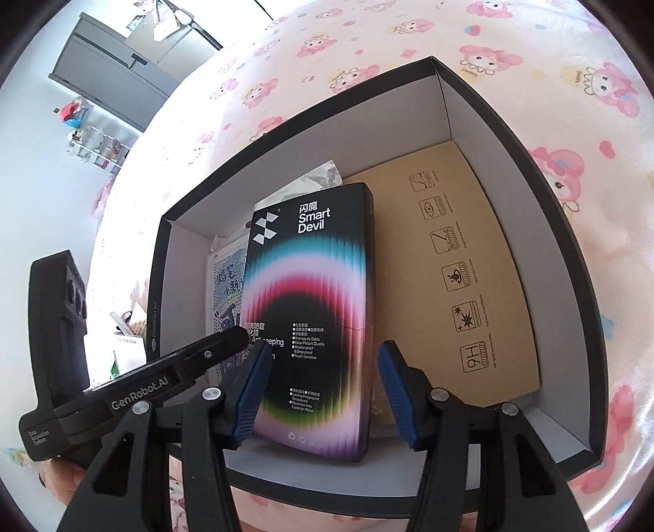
- What is the distance between the camera and the surface at [357, 108]? Answer in metres. Digits only.
= 0.149
- dist the surface at [117, 327] to the surface at [317, 135]? Answer in metres. Digits only.
= 0.466
- Which is closer: the surface at [402, 403], the surface at [307, 255]?
= surface at [402, 403]
